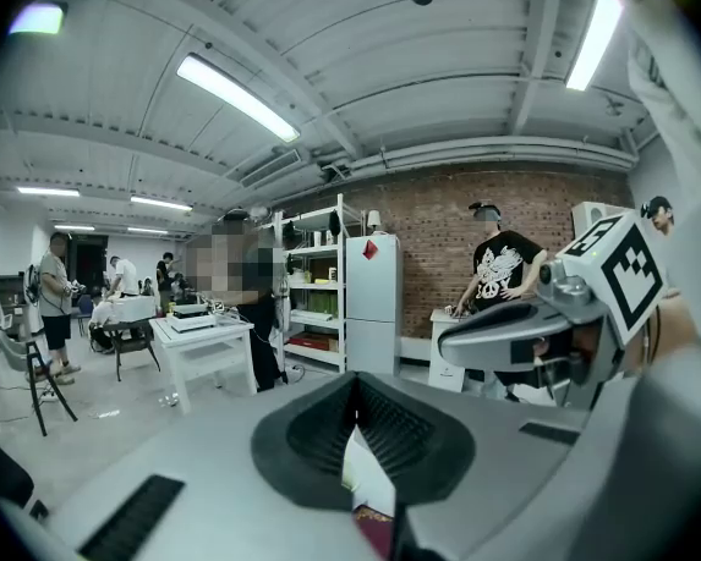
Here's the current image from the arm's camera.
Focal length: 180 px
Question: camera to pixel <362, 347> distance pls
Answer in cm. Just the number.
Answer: 185

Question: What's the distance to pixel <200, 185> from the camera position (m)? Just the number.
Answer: 2.69

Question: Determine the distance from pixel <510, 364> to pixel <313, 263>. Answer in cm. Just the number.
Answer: 281

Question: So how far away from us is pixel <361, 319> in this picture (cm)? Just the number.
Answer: 185

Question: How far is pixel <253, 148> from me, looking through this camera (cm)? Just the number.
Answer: 206

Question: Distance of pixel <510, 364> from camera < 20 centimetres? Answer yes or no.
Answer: yes

